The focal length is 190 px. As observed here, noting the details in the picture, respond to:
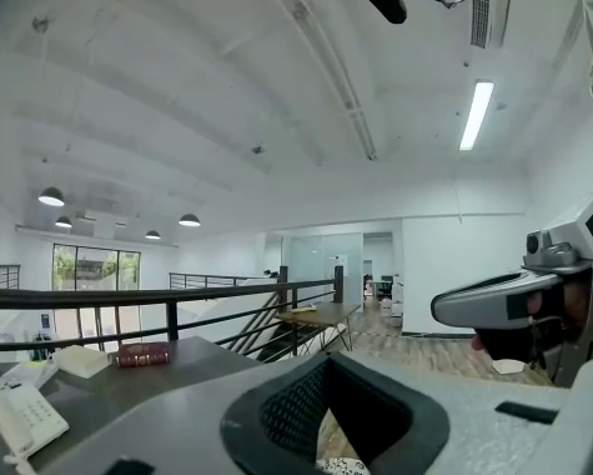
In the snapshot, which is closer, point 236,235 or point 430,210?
point 430,210

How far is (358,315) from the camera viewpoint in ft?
14.636

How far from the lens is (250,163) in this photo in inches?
170.16

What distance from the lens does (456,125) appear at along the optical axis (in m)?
2.175

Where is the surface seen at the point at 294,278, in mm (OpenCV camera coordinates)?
(-96, 1317, 6024)

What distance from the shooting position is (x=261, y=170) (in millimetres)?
4622

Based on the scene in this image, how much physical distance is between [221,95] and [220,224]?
3.821m

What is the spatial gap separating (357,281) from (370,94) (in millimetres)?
4440

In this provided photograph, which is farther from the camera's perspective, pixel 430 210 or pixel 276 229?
pixel 276 229

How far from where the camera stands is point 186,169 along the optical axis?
427.6 cm

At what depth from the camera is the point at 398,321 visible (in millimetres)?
3448

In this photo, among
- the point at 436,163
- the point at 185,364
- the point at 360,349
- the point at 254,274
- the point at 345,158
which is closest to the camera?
the point at 185,364

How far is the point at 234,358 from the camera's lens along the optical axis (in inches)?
29.39

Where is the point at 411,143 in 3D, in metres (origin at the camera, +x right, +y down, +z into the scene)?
(2.060, -1.818, 2.959)

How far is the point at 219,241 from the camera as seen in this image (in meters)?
5.884

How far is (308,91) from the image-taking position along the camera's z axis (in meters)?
2.431

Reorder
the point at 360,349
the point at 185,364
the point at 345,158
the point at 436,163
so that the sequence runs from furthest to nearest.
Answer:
the point at 345,158 → the point at 436,163 → the point at 360,349 → the point at 185,364

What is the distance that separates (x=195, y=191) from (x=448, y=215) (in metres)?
6.392

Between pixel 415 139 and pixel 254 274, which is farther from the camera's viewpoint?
pixel 254 274

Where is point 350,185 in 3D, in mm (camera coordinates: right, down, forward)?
(1083, -1088, 3739)

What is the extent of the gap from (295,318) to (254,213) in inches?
151.69

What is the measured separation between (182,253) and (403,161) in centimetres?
782.6

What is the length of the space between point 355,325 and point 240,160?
4.517 metres
